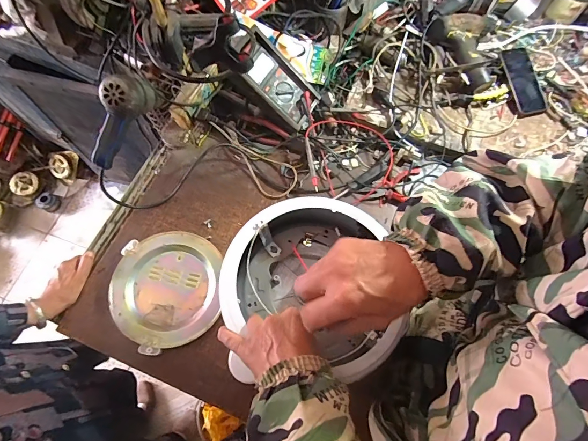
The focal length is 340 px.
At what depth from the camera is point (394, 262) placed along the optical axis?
0.316 m

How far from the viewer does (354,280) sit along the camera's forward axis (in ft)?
0.995

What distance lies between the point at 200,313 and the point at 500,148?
0.711 meters

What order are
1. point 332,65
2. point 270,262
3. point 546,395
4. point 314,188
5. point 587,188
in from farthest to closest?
point 332,65 → point 314,188 → point 270,262 → point 587,188 → point 546,395

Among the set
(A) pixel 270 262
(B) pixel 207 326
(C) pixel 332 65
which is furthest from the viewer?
(C) pixel 332 65

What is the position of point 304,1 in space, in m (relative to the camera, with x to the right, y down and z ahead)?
(0.027, -0.541, 0.841)

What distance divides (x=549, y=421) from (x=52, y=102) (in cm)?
116.3

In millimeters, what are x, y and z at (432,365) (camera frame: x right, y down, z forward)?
(166, 173, 407)

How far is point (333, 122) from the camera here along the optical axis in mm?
749

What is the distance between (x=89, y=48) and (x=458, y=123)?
85.3 centimetres

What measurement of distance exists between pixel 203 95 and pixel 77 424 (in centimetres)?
53.8

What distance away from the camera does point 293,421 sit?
11.68 inches

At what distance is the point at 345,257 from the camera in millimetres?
321

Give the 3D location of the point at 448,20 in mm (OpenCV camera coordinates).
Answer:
(339, -438, 745)

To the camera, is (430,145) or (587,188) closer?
(587,188)

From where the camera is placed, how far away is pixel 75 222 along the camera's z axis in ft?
4.616

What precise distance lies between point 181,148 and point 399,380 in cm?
59.5

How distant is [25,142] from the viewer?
139.0cm

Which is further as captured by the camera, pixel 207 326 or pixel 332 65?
pixel 332 65

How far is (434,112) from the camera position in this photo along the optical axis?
76.4cm

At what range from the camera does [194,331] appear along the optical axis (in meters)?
0.583

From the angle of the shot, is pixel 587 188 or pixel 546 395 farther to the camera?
pixel 587 188

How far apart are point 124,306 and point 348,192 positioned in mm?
471
